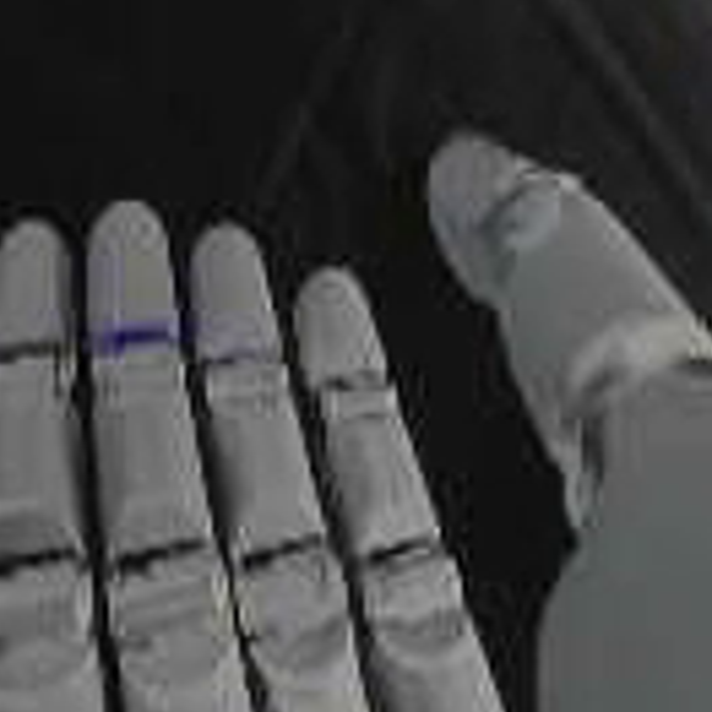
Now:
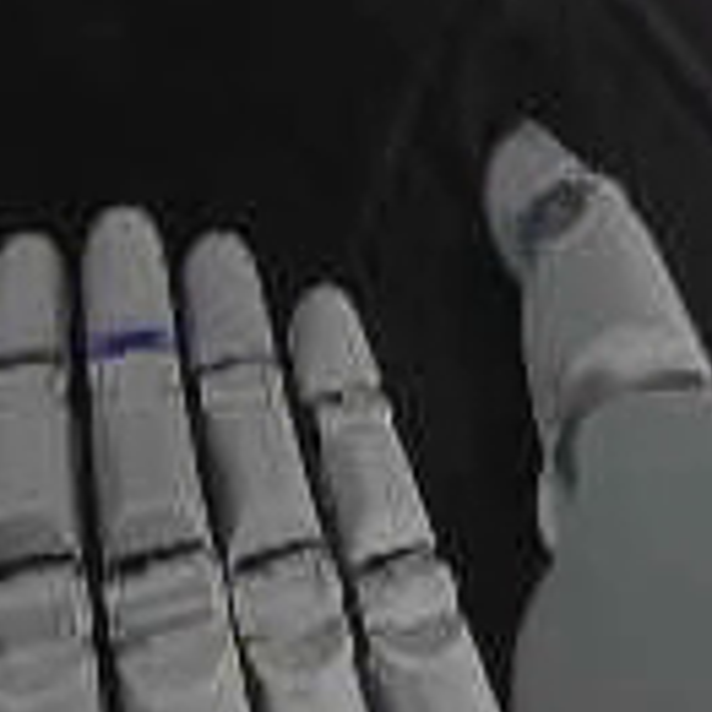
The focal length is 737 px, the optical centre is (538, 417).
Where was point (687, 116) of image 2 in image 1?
[610, 128]
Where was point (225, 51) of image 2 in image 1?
[127, 13]
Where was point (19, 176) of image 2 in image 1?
out of view
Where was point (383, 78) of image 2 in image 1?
[291, 57]
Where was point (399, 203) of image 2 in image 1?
[299, 188]
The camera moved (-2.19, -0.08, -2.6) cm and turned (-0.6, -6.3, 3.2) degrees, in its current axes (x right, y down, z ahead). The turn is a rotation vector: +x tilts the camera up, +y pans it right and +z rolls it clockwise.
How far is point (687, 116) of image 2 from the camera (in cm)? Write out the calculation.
In image 1: (610, 128)
Lens distortion: too large to triangulate
Depth by eye ≈ 104.7 cm
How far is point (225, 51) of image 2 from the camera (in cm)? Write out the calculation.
In image 1: (127, 13)
Lens distortion: too large to triangulate
Depth by eye ≈ 55.5 cm
